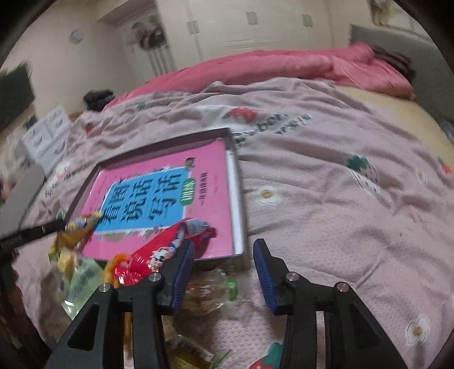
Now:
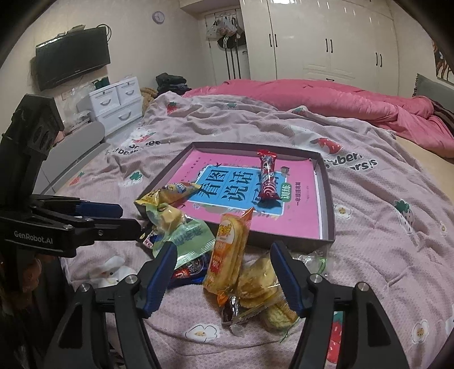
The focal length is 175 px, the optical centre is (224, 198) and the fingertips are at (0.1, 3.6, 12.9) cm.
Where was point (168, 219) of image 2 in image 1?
[61, 268]
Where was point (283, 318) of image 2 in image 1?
[190, 366]
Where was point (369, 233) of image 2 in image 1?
[313, 215]
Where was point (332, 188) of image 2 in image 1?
[251, 166]
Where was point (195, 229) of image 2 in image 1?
[86, 271]
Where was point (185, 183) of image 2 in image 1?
[87, 215]
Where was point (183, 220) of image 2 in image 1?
[75, 264]
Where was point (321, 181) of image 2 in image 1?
[234, 162]
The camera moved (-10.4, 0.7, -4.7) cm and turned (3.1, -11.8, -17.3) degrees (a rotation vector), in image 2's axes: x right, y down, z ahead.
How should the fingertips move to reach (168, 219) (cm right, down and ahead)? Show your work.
Match in image 1: (61, 268)
Lens distortion: too large to triangulate
Depth: about 19.8 cm
Right of the camera: about -6.7 cm
Down from the camera: about 2.5 cm
Offset = (right, down, depth) - fingertips = (-6.7, 2.5, 19.8) - (0.1, 3.6, 12.9) = (-6.8, -1.1, 6.9) cm
Would closing now pinch that exact spot? no
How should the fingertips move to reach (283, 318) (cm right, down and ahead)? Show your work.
Match in image 1: (190, 366)
Lens distortion: too large to triangulate
Depth: about 13.2 cm
Right of the camera: about 5.6 cm
Down from the camera: about 11.5 cm
Offset = (right, down, depth) - fingertips = (5.6, 11.5, 13.2) - (0.1, 3.6, 12.9) = (5.5, 7.9, 0.3) cm
Would closing now pinch that exact spot? no
